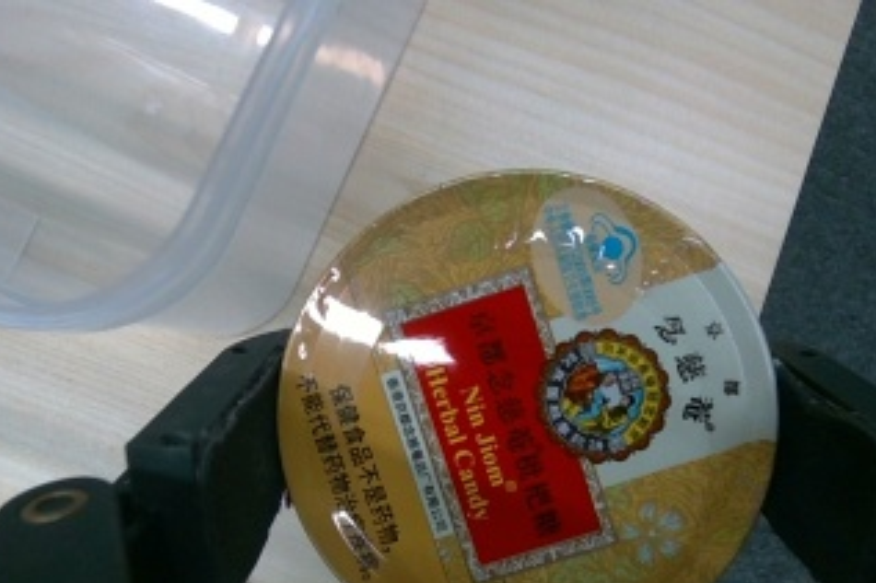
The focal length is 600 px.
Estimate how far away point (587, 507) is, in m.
0.078
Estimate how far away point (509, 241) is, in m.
0.079
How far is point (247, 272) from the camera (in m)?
0.214
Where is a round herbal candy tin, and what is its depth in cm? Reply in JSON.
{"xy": [529, 396], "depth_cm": 7.8}
